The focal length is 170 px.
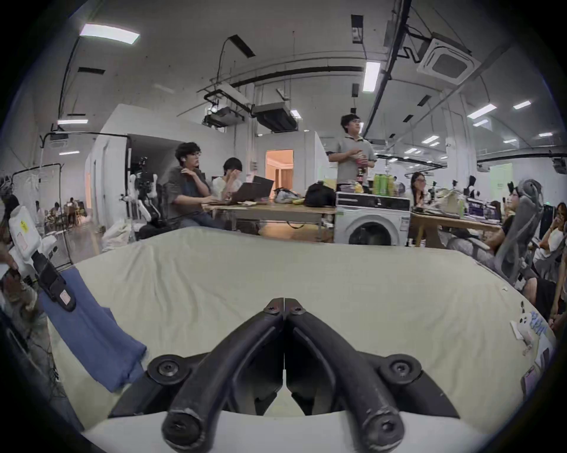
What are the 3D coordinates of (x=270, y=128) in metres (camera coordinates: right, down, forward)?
(-0.465, -3.581, 5.440)

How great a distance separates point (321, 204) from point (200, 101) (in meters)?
6.090

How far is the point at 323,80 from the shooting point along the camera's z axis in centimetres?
449.8

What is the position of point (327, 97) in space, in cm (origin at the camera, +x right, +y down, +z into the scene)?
(191.4, -566.6, 580.0)

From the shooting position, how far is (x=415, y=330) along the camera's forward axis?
0.824 feet

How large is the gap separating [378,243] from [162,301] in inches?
53.63

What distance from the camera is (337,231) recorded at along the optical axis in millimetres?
1226

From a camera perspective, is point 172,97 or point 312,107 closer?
point 172,97

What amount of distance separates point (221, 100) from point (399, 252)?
20.310ft

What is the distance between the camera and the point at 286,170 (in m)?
6.477

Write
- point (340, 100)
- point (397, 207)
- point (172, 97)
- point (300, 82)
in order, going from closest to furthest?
point (397, 207)
point (172, 97)
point (300, 82)
point (340, 100)

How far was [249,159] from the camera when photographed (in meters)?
5.871

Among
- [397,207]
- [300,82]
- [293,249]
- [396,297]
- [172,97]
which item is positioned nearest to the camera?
[396,297]

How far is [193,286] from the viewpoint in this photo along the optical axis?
43.6 centimetres

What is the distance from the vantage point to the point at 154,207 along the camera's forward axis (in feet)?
7.642

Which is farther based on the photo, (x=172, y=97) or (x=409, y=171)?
(x=409, y=171)

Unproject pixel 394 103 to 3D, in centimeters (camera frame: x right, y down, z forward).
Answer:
(476.3, -531.6, 487.2)

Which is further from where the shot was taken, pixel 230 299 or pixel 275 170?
pixel 275 170

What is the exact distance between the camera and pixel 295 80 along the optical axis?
460.3 centimetres

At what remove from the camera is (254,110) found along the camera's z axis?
14.899ft

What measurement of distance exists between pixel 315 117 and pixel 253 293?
8345 millimetres

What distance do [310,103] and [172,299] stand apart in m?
8.332

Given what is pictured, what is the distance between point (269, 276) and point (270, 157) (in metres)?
6.572
